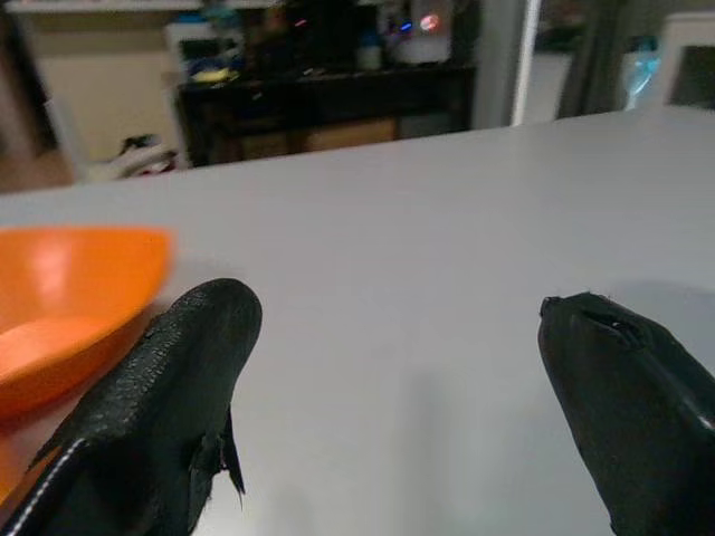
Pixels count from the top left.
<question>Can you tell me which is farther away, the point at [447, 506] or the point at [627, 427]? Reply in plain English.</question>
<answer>The point at [447, 506] is the more distant one.</answer>
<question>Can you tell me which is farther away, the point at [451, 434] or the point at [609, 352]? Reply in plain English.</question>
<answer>The point at [451, 434] is the more distant one.</answer>
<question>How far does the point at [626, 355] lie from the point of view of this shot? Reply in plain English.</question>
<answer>Close to 7 centimeters.</answer>
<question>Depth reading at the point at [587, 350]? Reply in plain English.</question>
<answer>The depth is 8 centimeters.</answer>
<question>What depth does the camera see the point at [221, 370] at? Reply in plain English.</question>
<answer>Roughly 8 centimeters.</answer>
